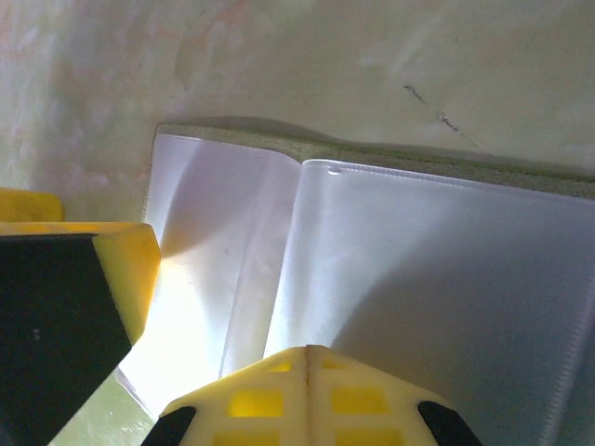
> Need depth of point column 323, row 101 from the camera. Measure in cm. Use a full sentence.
Measured from the camera, point column 323, row 101 is 10.5 centimeters away.
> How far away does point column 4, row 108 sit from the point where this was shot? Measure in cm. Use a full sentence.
Measured from the camera, point column 4, row 108 is 23.8 centimeters away.
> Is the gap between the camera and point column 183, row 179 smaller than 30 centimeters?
yes
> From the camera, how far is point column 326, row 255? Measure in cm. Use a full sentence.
The camera is separated from point column 326, row 255 by 10.4 centimeters.
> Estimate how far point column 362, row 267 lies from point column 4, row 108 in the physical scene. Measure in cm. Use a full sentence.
The vector from point column 4, row 108 to point column 362, row 267 has a length of 27.0 centimeters.
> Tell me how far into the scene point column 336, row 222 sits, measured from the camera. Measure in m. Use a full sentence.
The camera sees point column 336, row 222 at a depth of 0.102 meters.
